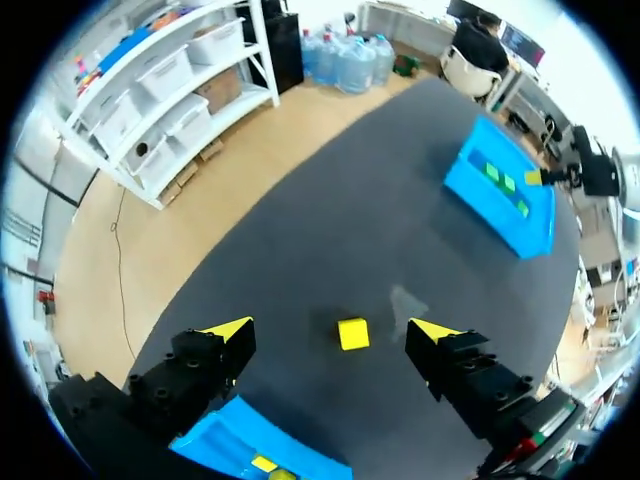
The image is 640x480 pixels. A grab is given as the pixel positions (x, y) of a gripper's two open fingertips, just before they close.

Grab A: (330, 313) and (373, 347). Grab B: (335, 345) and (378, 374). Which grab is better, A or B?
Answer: A

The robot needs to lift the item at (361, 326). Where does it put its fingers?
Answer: [[329, 333], [373, 330]]

